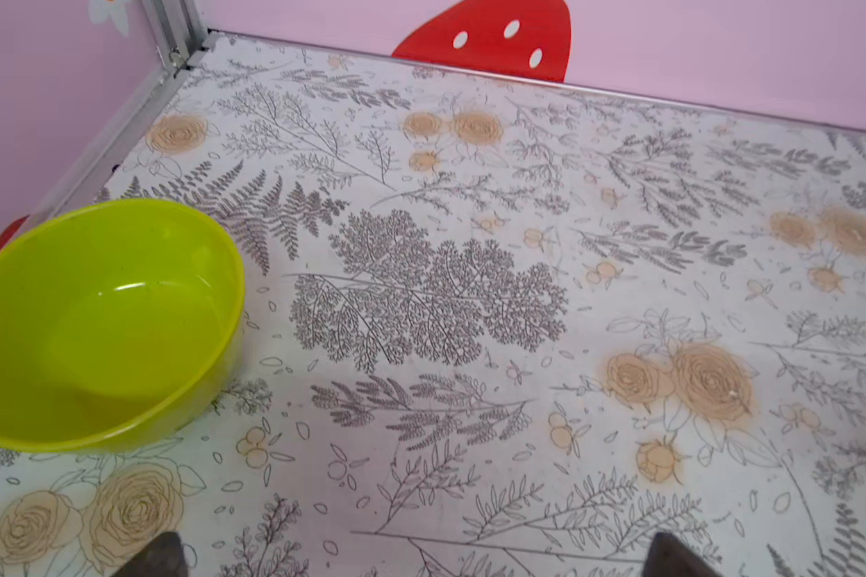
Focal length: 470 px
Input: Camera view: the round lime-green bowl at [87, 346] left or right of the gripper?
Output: The round lime-green bowl at [87, 346]? left.
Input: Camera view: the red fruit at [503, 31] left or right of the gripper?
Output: The red fruit at [503, 31]? right.
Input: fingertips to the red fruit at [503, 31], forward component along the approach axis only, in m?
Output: 0.390 metres ahead.
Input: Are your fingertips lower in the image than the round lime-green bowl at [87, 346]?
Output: Yep.
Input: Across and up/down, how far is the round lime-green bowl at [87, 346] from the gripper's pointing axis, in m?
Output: Shift 0.156 metres to the left and 0.035 metres down.
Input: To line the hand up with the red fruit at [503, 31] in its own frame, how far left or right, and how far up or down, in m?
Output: The sideways and vertical offset from the gripper's axis to the red fruit at [503, 31] is 0.080 metres to the right and 0.095 metres up.
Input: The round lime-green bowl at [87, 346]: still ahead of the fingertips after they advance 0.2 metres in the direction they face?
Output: nope
